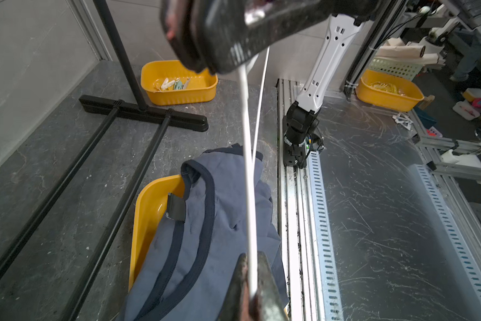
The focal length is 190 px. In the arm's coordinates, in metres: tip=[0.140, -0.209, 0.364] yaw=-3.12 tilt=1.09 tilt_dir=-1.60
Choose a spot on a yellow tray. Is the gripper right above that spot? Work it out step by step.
Yellow tray: pixel (151, 202)
Spot straight below the gripper: (252, 265)
Error right in the image ≈ -0.201 m
Error up in the image ≈ 0.159 m
Image right, in the arm's axes = (cos(yaw), sin(yaw)) = (cos(-3.12), sin(-3.12)) = (-1.000, -0.022)
Image up, in the arm's axes = (-sin(yaw), cos(yaw)) = (0.022, -1.000)
Move = error right * image right + error up * image up = -0.201 * (-1.000, -0.022) + 0.159 * (0.022, -1.000) = (0.204, -0.155) m
New position = tip + move = (0.140, -0.209) + (0.204, -0.155) = (0.344, -0.364) m
Distance to move = sqrt(0.204^2 + (-0.155)^2) = 0.256 m
Lined up (within 0.02 m)? 0.256 >= 0.02, so no
